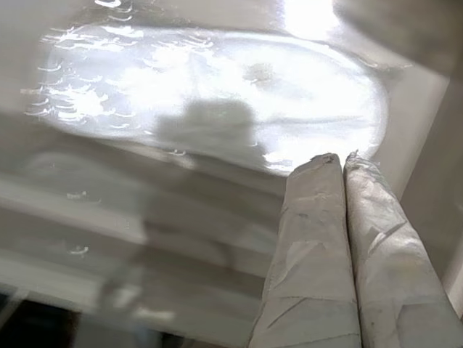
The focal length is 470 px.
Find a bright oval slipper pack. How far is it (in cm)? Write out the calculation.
Position in the image: (212, 99)
Edges: (41, 42), (385, 125)
Size in the image = sqrt((385 - 41)^2 + (125 - 42)^2) = 354 px
Actual size ≈ 27.7 cm
Distance = focal length * actual size / size in the image = 470 * 27.7 / 354 = 36.8 cm
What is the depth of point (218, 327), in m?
0.24
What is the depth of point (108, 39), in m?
0.36
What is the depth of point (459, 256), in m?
0.31
